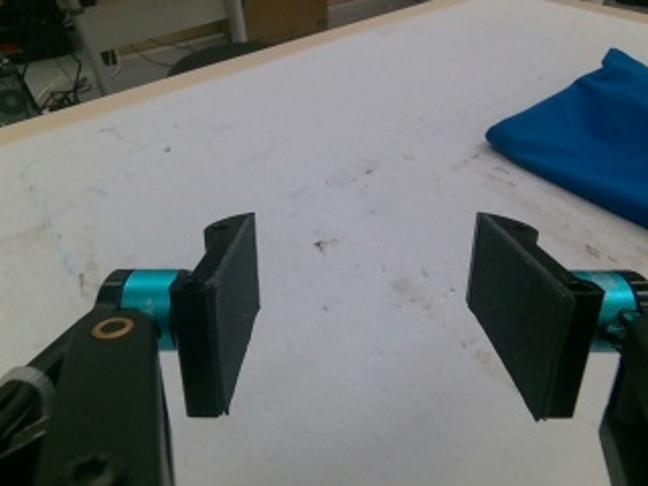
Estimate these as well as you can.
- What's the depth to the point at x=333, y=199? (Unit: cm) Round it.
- approx. 27 centimetres
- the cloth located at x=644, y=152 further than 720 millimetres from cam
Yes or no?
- no
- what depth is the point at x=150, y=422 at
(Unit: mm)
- approx. 53 millimetres
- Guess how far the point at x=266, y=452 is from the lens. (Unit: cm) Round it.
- approx. 16 centimetres
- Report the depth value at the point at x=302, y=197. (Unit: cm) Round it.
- approx. 28 centimetres
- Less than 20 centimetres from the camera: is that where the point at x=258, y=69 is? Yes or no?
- no
